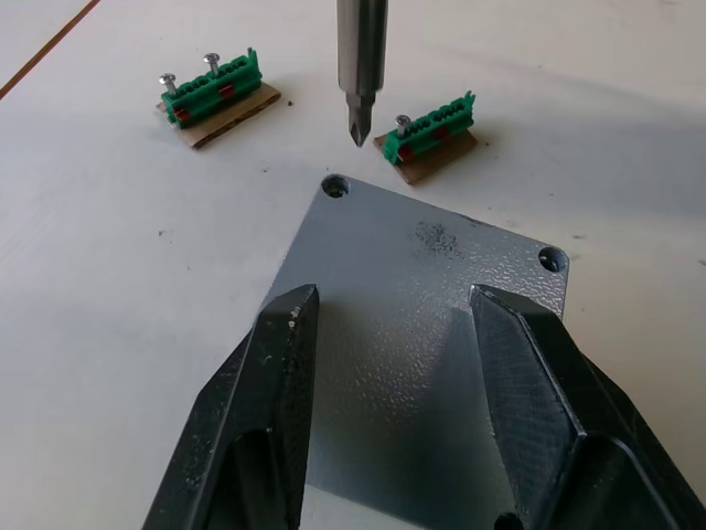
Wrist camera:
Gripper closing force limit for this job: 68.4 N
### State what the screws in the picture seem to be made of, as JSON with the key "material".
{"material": "metal"}

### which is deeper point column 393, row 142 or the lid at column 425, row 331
point column 393, row 142

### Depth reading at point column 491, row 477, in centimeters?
8.1 centimeters

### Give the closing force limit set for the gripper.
68.4 N

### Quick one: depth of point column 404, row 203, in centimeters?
11.6 centimeters

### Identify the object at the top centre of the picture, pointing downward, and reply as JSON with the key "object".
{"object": "screwdriver bit"}

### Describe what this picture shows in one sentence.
Two black gripper fingers reach over a grey plate with corner holes on a pale surface, with a screwdriver-like bit above it and two green holders carrying screws behind.

